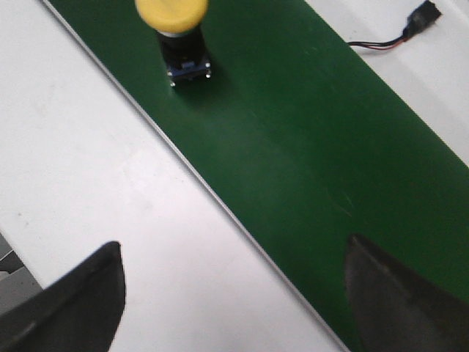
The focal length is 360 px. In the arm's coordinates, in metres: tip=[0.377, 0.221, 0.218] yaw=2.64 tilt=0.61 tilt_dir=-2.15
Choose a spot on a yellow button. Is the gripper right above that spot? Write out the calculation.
Yellow button: at (170, 16)
Going straight down, the gripper lands at: (229, 262)
Error right in the picture ≈ -0.031 m
Error up in the picture ≈ 0.122 m
Picture right, in the arm's axes = (cos(yaw), sin(yaw)) = (cos(2.64), sin(2.64)) = (-0.877, 0.481)
Picture up, in the arm's axes = (-sin(yaw), cos(yaw)) = (-0.481, -0.877)
Move = error right × picture right + error up × picture up = -0.031 × (-0.877, 0.481) + 0.122 × (-0.481, -0.877) = (-0.031, -0.122) m
Target = tip + move = (0.377, 0.221) + (-0.031, -0.122) = (0.346, 0.099) m
Distance to move = √((-0.031)² + (-0.122)²) = 0.126 m
Lined up (within 0.02 m)? 0.126 ≥ 0.02, so no
